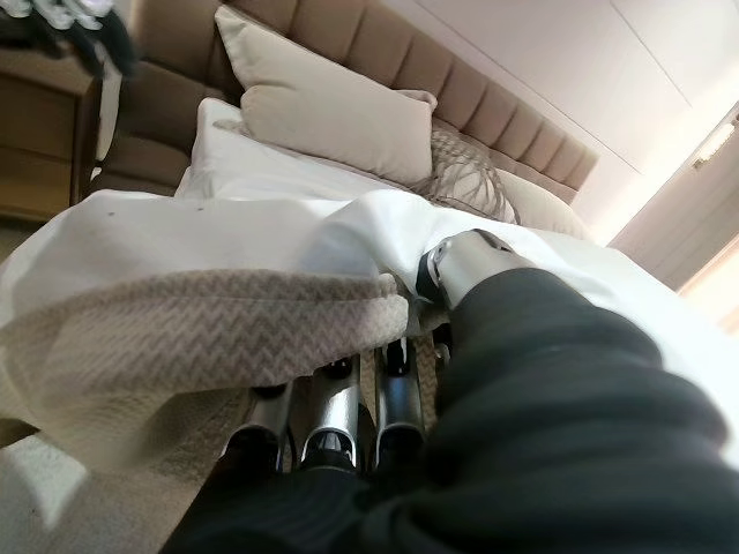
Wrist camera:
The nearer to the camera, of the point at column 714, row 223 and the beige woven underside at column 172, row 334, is the beige woven underside at column 172, row 334.
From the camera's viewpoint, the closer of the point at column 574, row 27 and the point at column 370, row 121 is the point at column 370, row 121.
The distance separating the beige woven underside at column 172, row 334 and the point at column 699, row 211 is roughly 2.93 m.
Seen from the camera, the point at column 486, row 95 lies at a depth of 1.33 m.
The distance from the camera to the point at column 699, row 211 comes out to 2.14 m.
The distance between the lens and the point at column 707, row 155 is 2.09 m.
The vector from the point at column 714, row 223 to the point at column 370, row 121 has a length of 2.32 m.
